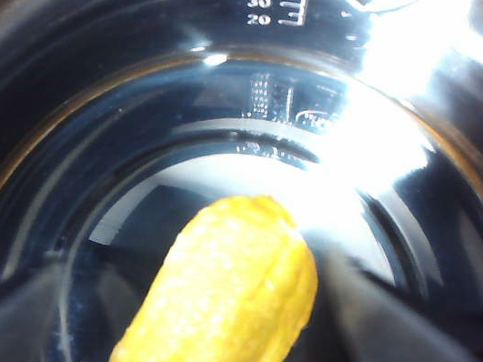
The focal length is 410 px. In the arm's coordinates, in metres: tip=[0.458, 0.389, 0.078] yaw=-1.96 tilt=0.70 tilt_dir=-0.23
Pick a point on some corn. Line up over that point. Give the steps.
Corn: at (225, 309)
Where the gripper would land: (198, 264)
Error right in the image: about 0.011 m
Error up in the image: about -0.015 m
Image right, in the arm's axes = (cos(yaw), sin(yaw)) = (cos(-1.96), sin(-1.96)) = (-0.379, -0.925)
Image up, in the arm's axes = (-sin(yaw), cos(yaw)) = (0.925, -0.379)
Move = error right * image right + error up * image up = 0.011 * (-0.379, -0.925) + (-0.015) * (0.925, -0.379) = (-0.018, -0.004) m
New position = tip + move = (0.458, 0.389) + (-0.018, -0.004) = (0.440, 0.385) m
Distance to move = sqrt((-0.018)^2 + (-0.004)^2) = 0.018 m
Lined up before the move (within 0.02 m)? 0.018 < 0.02, so yes
